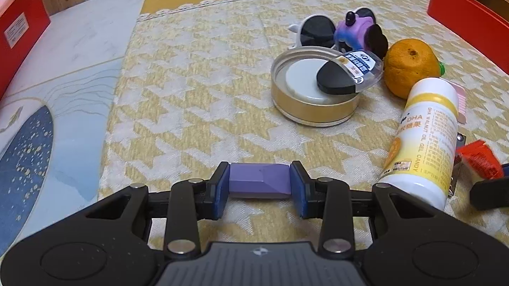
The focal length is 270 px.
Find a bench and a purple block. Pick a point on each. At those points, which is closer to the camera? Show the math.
Bench: pixel (71, 67), depth ≈ 29.8 cm
Purple block: pixel (260, 181), depth ≈ 14.2 cm
Compare the depths: 14.2 < 29.8
Answer: purple block
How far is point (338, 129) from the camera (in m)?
0.201
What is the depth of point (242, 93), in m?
0.235
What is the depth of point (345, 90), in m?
0.188
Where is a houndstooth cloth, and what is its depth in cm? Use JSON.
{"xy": [198, 95], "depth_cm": 23.6}
